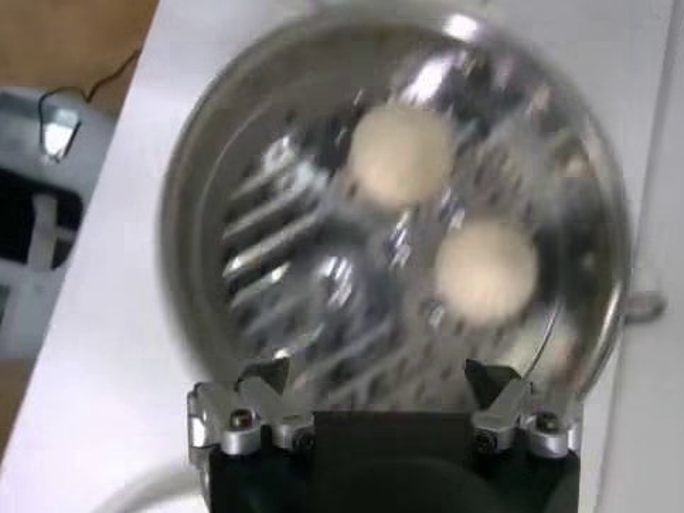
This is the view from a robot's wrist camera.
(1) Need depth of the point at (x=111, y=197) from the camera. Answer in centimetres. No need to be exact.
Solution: 49 centimetres
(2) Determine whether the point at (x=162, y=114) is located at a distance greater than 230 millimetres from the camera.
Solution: Yes
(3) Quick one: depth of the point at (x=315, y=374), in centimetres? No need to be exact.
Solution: 34 centimetres
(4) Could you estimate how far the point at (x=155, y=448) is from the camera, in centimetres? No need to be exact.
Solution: 46 centimetres
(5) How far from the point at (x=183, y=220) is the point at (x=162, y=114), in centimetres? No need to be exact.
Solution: 26 centimetres
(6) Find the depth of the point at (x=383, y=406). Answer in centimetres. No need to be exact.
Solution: 34 centimetres
